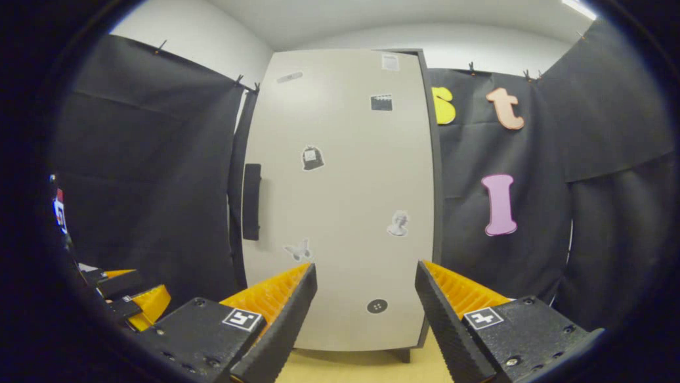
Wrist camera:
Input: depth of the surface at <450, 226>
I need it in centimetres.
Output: 74.4 cm
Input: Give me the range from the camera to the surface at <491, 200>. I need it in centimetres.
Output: 70.1 cm
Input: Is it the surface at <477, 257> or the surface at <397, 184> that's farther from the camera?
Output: The surface at <477, 257>
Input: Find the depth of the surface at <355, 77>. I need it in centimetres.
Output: 39.1 cm
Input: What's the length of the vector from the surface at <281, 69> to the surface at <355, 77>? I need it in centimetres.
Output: 18.1 cm
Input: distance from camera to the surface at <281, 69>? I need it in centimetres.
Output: 40.2 cm
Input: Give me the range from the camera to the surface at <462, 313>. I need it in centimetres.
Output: 7.3 cm
